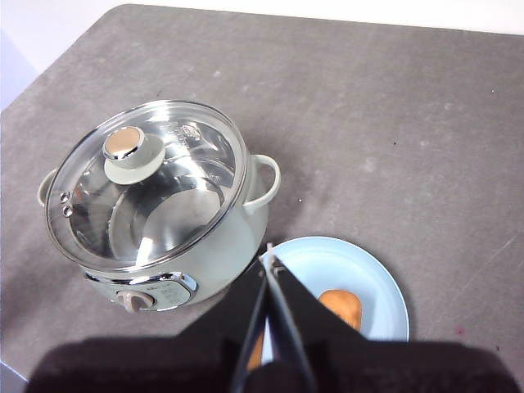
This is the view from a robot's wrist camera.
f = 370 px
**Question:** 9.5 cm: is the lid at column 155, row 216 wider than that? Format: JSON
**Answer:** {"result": true}

